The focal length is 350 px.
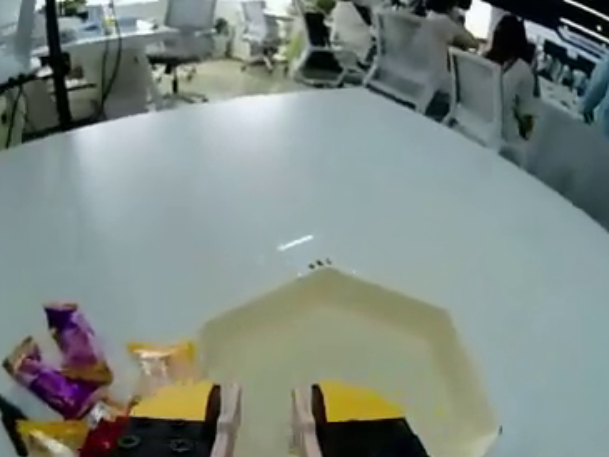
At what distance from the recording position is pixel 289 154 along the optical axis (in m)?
0.530

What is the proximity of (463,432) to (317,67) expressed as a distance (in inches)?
92.15

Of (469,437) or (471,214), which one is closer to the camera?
(469,437)

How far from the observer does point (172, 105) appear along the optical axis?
240.5cm

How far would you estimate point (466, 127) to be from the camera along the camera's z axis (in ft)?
5.127

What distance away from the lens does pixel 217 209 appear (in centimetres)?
39.4

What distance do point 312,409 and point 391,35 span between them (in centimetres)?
214.3

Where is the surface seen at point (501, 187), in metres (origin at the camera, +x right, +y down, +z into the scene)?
(0.359, -0.071, 0.569)

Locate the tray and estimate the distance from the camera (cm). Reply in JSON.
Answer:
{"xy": [396, 326], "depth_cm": 27.8}

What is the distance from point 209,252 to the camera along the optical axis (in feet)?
1.106

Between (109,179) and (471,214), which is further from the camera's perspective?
(471,214)

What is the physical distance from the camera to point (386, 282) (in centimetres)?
34.0

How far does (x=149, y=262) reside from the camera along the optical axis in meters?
0.313

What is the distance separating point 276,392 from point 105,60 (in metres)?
2.387

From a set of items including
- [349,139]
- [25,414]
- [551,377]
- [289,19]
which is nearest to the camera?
[25,414]

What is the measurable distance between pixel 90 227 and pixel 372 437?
36.5 centimetres

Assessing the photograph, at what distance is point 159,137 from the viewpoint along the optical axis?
52.9 centimetres

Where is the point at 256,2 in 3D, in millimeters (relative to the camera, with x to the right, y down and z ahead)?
(-526, -2752, 3638)
